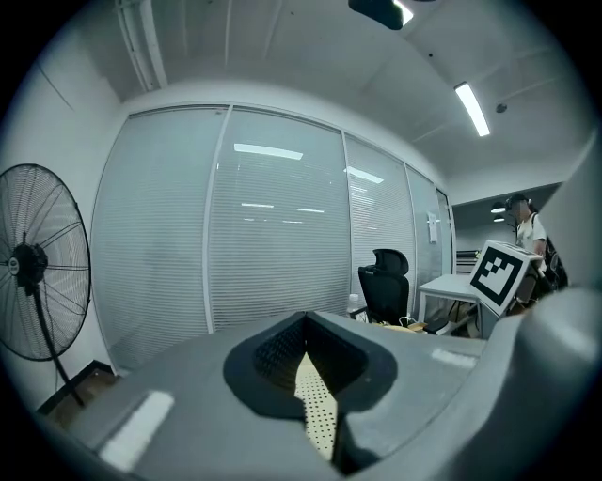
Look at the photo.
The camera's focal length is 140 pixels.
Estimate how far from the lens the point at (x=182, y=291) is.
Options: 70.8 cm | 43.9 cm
70.8 cm
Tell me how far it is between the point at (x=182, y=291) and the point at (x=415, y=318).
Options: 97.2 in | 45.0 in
97.2 in
